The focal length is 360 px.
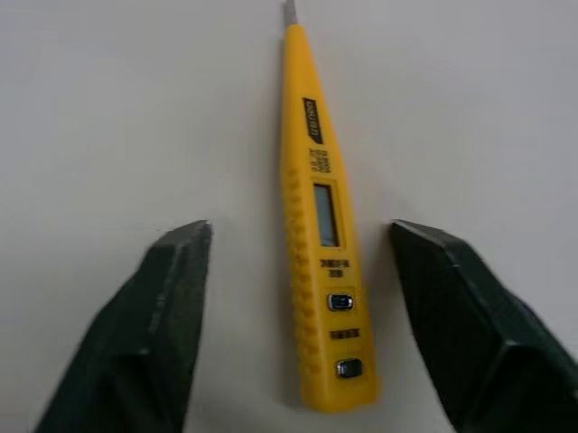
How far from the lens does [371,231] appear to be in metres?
0.10

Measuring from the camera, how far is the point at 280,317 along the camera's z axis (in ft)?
0.29

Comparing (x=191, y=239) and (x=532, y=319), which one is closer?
(x=532, y=319)

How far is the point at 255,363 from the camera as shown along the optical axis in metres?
0.08

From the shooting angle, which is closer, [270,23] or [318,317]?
[318,317]

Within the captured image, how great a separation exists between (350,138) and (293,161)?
2.1cm

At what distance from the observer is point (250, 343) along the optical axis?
8.6 centimetres

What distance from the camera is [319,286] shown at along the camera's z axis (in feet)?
0.27

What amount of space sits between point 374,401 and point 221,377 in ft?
0.12

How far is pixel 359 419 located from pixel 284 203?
55 millimetres

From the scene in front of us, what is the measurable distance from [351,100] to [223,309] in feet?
0.23

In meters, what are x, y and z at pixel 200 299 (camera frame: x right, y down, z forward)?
(-0.021, 0.020, 0.085)

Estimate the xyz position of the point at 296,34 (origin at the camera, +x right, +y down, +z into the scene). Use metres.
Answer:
(0.002, -0.056, 0.110)

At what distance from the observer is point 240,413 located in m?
0.08

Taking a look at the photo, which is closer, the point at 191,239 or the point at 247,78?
the point at 191,239

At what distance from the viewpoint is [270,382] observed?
0.08m

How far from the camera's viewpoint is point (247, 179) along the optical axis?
99mm
